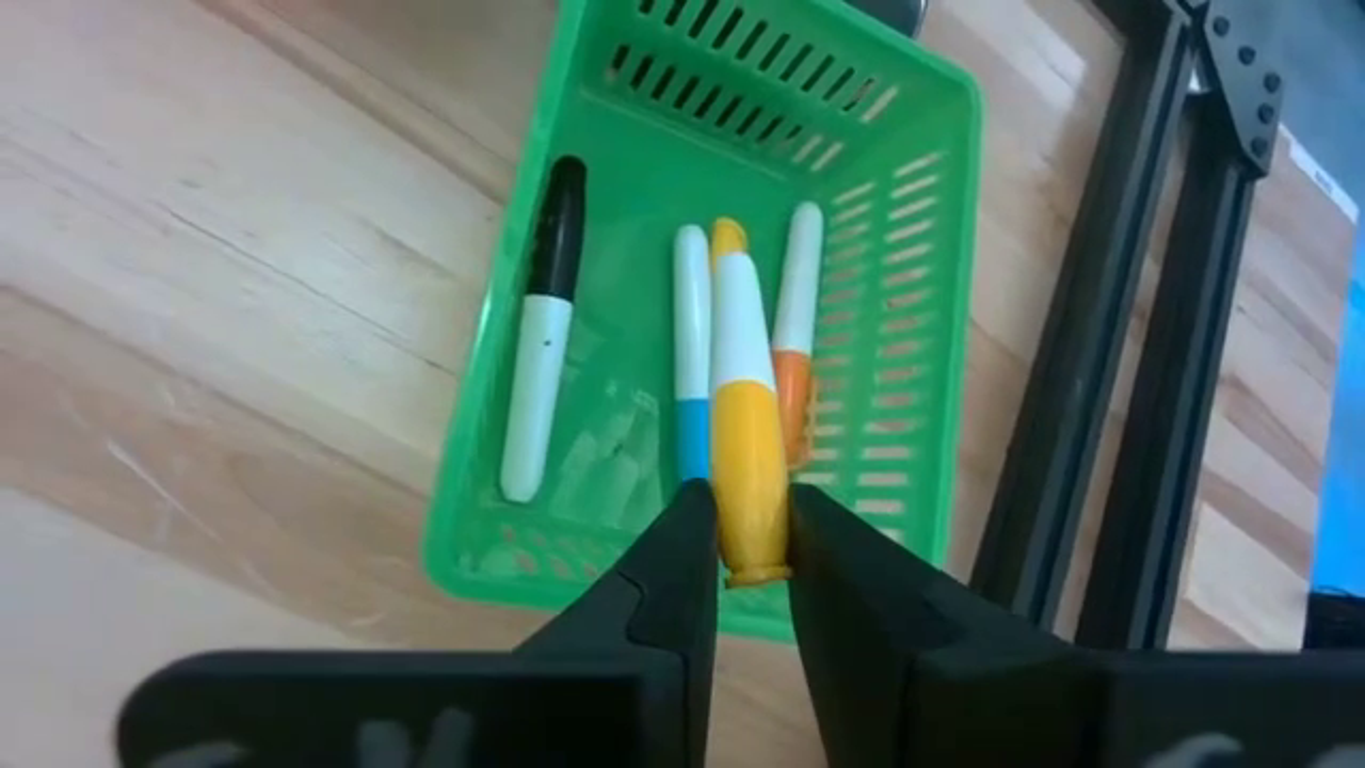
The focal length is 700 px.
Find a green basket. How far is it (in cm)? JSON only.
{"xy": [736, 107], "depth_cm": 20.1}
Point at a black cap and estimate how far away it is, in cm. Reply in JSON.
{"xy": [557, 248], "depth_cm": 17.5}
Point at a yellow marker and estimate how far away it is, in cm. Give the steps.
Location: (747, 455)
Edges: (712, 405), (776, 399)
Size in the image = sqrt((776 - 712)^2 + (405 - 399)^2) = 64 px
True size ≈ 1.0 cm
Depth = focal length * true size / size in the image = 700 * 1.0 / 64 = 10.9 cm
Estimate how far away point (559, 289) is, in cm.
17.4
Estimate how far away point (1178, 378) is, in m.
0.269
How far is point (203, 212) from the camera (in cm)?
15.6
